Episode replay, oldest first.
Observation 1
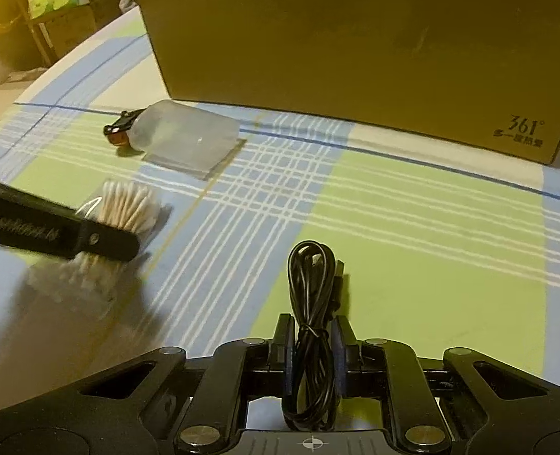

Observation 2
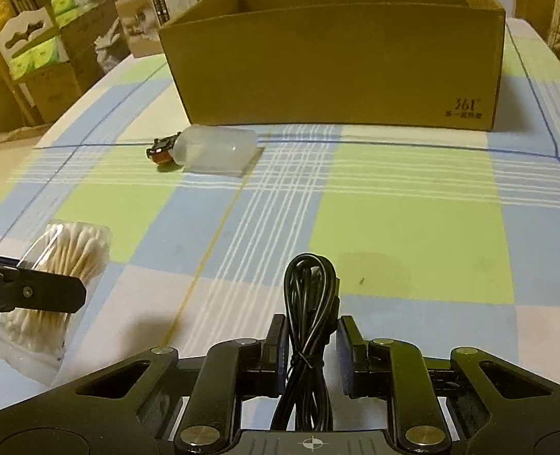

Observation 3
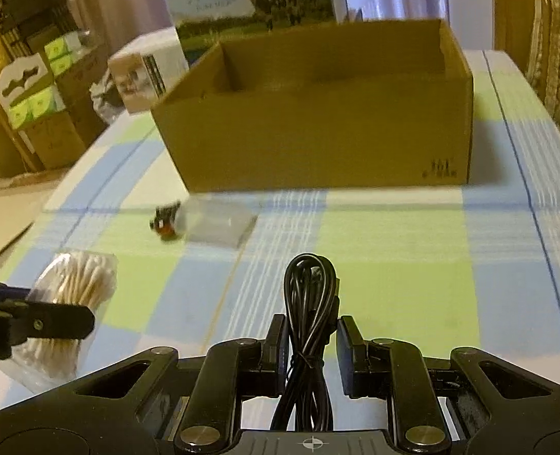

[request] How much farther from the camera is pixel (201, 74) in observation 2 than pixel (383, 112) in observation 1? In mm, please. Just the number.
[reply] 116
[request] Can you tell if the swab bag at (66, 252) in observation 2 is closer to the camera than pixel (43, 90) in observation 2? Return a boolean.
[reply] true
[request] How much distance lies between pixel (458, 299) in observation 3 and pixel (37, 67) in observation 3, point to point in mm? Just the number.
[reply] 1833
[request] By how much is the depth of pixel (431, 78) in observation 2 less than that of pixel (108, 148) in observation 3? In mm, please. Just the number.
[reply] 345
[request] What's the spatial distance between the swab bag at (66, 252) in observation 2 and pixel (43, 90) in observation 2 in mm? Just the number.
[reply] 1345
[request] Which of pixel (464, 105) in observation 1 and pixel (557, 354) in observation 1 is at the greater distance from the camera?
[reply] pixel (464, 105) in observation 1
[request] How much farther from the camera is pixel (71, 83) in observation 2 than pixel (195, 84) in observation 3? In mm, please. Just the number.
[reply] 655
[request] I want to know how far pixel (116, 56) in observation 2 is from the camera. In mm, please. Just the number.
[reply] 1167
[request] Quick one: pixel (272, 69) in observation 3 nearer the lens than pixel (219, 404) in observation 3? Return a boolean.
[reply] false
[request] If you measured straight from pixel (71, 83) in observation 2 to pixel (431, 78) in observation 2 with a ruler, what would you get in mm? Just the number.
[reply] 1247
